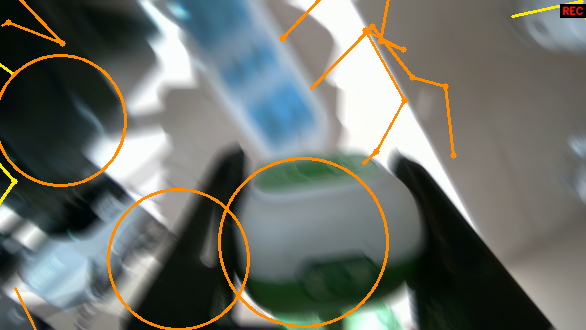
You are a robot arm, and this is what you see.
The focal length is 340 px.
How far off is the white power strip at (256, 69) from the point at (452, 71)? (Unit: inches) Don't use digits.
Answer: five inches
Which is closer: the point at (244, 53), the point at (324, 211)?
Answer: the point at (324, 211)
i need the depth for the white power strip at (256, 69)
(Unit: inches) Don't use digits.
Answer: eight inches
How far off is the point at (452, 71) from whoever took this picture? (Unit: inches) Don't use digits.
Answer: nine inches
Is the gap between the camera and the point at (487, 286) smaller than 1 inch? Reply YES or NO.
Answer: NO
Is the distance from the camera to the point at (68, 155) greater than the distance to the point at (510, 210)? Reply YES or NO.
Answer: NO
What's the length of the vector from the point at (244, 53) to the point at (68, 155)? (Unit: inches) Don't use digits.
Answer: five inches
